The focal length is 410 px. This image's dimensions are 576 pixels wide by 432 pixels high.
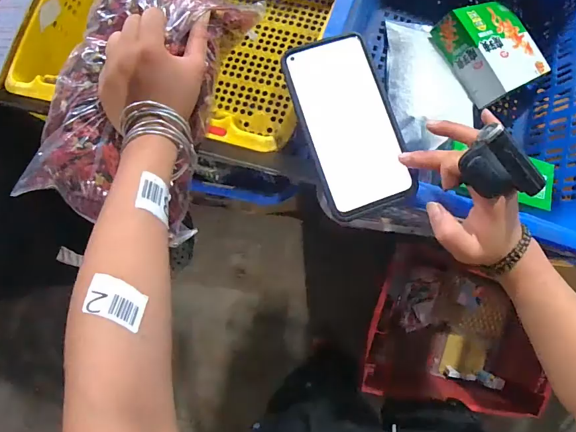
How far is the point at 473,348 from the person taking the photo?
4.156ft

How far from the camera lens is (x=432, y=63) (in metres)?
0.600

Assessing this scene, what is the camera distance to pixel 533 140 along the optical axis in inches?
24.75

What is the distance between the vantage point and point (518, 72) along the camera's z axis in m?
0.557

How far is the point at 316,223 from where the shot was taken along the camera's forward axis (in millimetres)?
1226

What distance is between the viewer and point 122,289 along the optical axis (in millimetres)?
235

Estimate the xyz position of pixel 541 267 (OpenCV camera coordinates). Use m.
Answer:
(0.217, 0.046, 0.303)

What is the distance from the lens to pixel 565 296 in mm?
290

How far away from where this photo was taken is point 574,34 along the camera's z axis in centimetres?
51.9

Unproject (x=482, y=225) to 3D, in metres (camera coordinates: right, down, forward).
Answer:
(0.148, 0.007, 0.288)

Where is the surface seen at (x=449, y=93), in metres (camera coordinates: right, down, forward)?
(0.248, -0.198, 0.590)

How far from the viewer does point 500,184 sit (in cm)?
27.0
